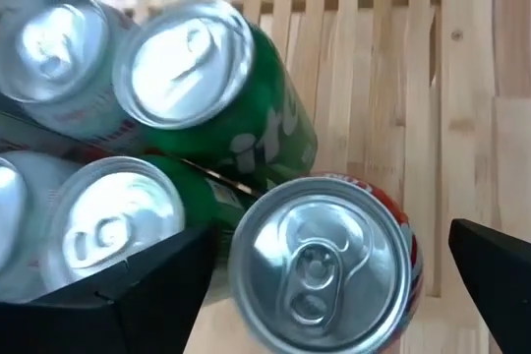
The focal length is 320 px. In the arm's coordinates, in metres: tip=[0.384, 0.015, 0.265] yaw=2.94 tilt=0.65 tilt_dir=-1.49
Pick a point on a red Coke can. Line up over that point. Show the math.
Red Coke can: pixel (321, 265)
Where the gripper would land: (337, 235)
Error right in the image ≈ -0.003 m
Error up in the image ≈ -0.010 m
Image right, in the arm's axes = (cos(yaw), sin(yaw)) = (cos(2.94), sin(2.94)) = (-0.980, 0.200)
Image up, in the arm's axes = (-sin(yaw), cos(yaw)) = (-0.200, -0.980)
Move = error right · image right + error up · image up = -0.003 · (-0.980, 0.200) + (-0.010) · (-0.200, -0.980) = (0.005, 0.009) m
Goal = tip + move = (0.384, 0.015) + (0.005, 0.009) = (0.389, 0.024) m
Distance to move = √(0.005² + 0.009²) = 0.010 m
Lined up before moving (within 0.02 m)? 0.010 < 0.02, so yes
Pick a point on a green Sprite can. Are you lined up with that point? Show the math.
Green Sprite can: pixel (222, 84)
Where the gripper would land: (337, 235)
Error right in the image ≈ -0.035 m
Error up in the image ≈ 0.050 m
Image right, in the arm's axes = (cos(yaw), sin(yaw)) = (cos(2.94), sin(2.94)) = (-0.980, 0.200)
Image up, in the arm's axes = (-sin(yaw), cos(yaw)) = (-0.200, -0.980)
Move = error right · image right + error up · image up = -0.035 · (-0.980, 0.200) + 0.050 · (-0.200, -0.980) = (0.024, -0.056) m
Goal = tip + move = (0.384, 0.015) + (0.024, -0.056) = (0.408, -0.041) m
Distance to move = √(0.024² + (-0.056)²) = 0.061 m
Lined up (within 0.02 m)? 0.061 ≥ 0.02, so no
